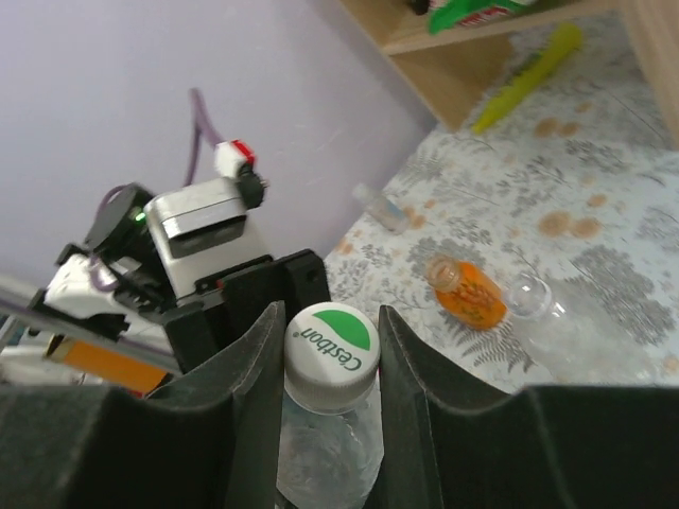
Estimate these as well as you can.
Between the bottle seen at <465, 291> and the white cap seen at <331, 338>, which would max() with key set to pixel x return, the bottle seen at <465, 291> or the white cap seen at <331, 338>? the bottle
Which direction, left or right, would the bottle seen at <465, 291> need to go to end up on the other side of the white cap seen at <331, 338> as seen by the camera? left
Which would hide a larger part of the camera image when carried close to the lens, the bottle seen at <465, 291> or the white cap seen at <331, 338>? the bottle
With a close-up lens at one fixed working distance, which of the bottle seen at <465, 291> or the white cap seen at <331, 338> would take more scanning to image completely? the bottle
